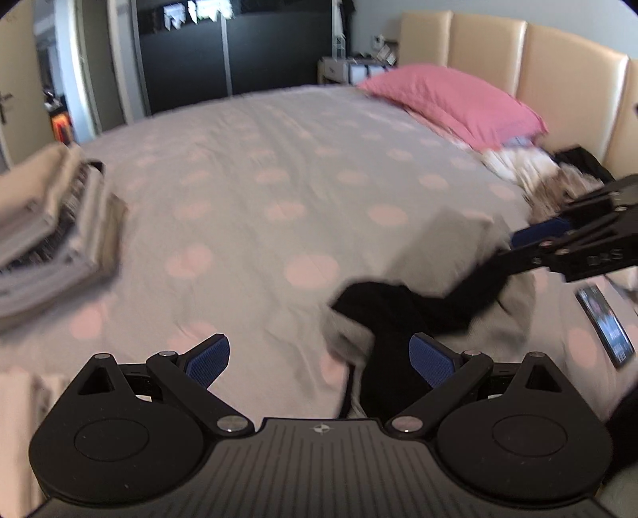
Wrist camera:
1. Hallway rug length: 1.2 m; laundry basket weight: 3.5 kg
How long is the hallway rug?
The hallway rug is 1.2 m long.
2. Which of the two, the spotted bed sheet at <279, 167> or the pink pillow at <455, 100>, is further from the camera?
the pink pillow
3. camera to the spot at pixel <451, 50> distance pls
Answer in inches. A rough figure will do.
43 inches
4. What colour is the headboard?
Cream
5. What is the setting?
It is a bedroom, with clothes lying on a bed.
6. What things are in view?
Bed, pillow, folded clothes, phone, headboard, robot grippers
